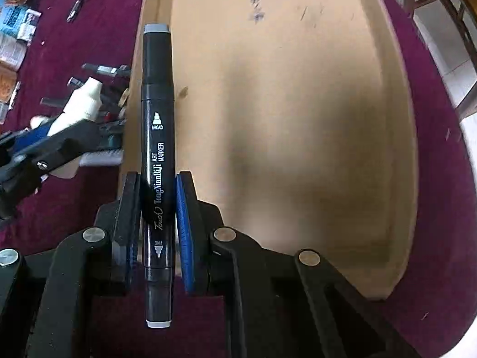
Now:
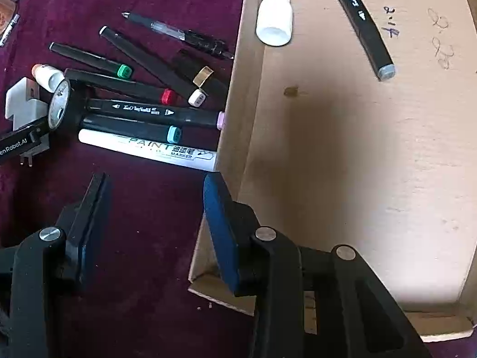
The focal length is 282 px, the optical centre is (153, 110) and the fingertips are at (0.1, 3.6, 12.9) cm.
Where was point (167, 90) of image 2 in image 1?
[107, 112]
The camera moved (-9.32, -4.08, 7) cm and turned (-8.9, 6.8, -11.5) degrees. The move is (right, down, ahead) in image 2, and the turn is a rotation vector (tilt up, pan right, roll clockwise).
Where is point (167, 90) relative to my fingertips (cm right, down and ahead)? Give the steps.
Match in image 1: (107, 112)
Lens distortion: small
Without the rotation = (107, 112) rotated by (8.9, -6.8, 11.5) degrees = (76, 54)
Shift in x = 76 - 167 = -91 px
Pixels from centre = 76 - 153 = -77 px
Depth = (focal length * move right - pixels from centre * move ahead) / shift = (282 * (-9.32) - (-77) * 7) / (-91) = (-2628.24 - (-539)) / (-91) = -2089.24 / (-91) = 23.0 cm
Right of the camera = (x - centre x) * depth / focal length = (167 - 153) * 23.0 / 282 = 1.1 cm
Down from the camera = (y - centre y) * depth / focal length = (90 - 110) * 23.0 / 282 = -1.6 cm
Offset = (right, down, depth) - fingertips = (1.1, -1.6, 23.0) - (0.1, 3.6, 12.9) = (1.0, -5.2, 10.1) cm
Between the fingers? no
